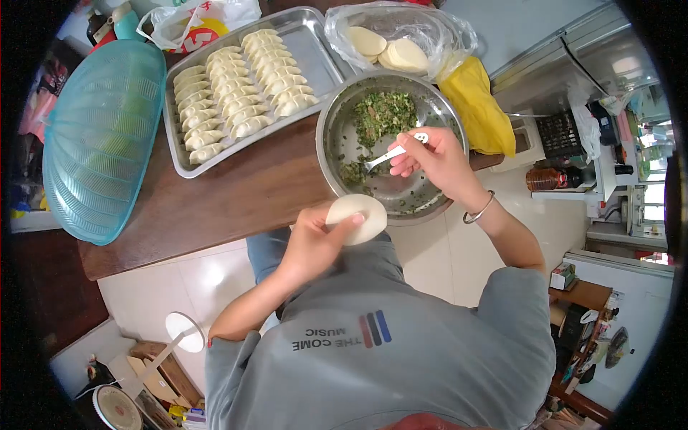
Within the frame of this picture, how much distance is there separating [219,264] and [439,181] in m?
1.220

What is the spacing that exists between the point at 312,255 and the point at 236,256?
107.4cm

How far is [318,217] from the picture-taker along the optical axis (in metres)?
0.258

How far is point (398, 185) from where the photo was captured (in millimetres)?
353

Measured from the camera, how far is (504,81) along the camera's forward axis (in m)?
0.340

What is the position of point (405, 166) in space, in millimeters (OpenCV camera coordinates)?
(78, -53, 283)

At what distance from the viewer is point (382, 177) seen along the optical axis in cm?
34.8

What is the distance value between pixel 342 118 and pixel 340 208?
15.4 centimetres

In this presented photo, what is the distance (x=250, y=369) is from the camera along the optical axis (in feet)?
0.631

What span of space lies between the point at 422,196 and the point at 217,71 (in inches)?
17.01

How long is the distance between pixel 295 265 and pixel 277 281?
1.49 inches

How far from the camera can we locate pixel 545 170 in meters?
1.015

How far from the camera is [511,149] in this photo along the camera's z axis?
355 millimetres

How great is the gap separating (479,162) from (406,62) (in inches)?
9.67

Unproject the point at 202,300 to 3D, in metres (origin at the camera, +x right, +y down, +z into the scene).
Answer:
(-0.865, 0.564, 1.017)

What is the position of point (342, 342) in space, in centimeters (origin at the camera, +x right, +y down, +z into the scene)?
(-0.5, 15.0, 21.0)

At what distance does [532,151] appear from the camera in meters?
0.803

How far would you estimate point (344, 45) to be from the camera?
28.0 centimetres
